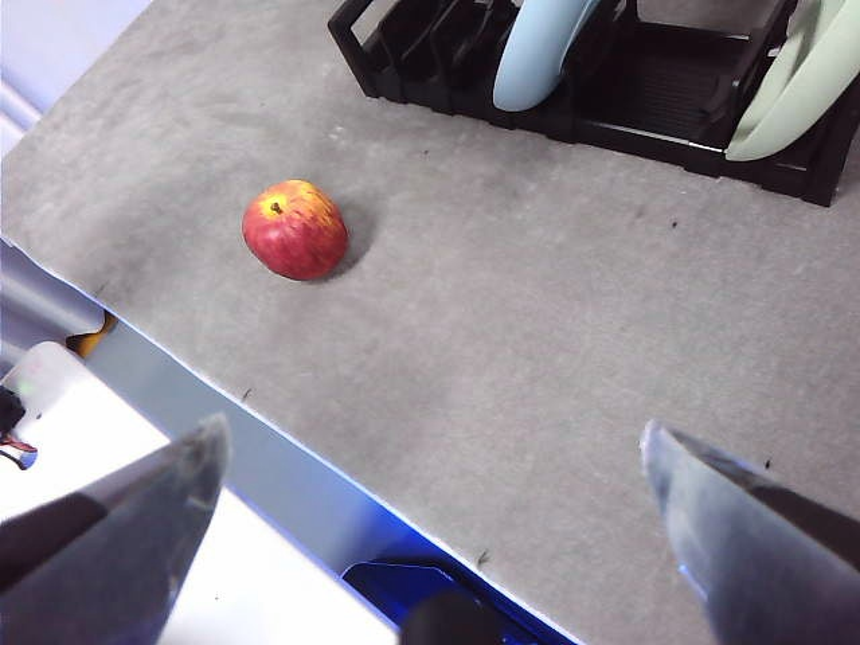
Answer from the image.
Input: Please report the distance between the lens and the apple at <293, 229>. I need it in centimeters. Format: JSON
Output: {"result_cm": 43.8}
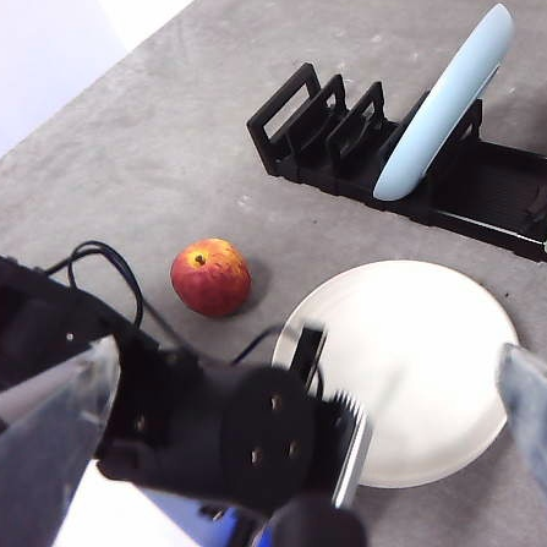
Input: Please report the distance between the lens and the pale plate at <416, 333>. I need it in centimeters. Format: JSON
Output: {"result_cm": 48.6}
